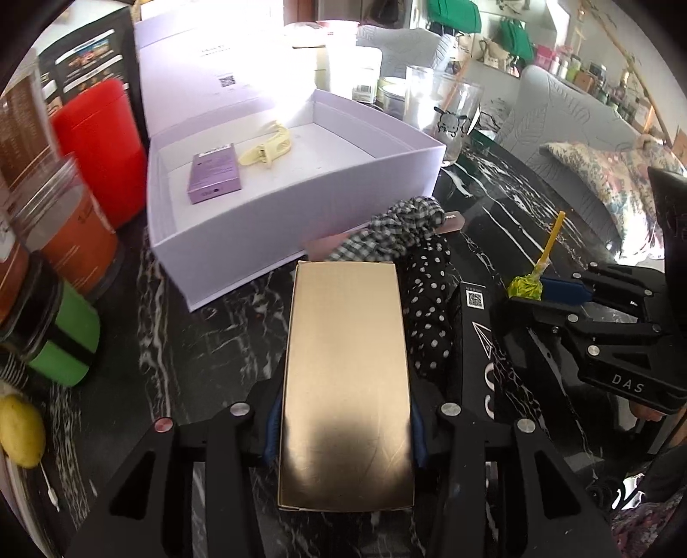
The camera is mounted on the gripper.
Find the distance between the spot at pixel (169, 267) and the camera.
4.7 inches

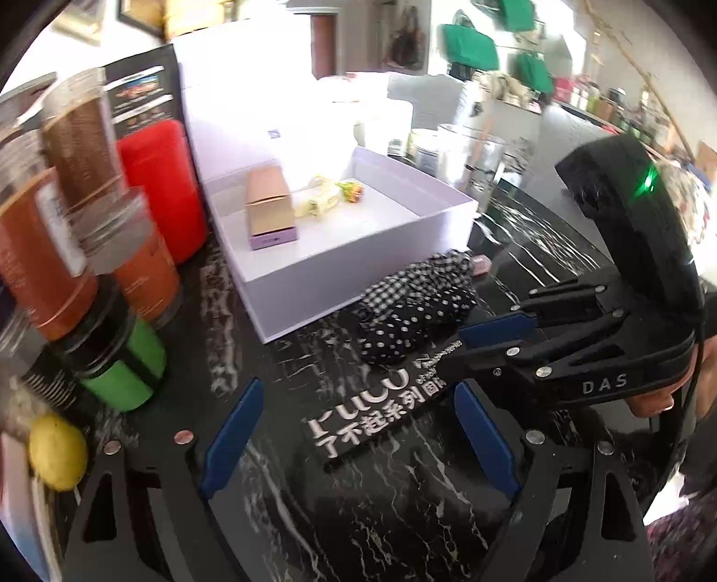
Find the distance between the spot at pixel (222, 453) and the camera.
2.6 inches

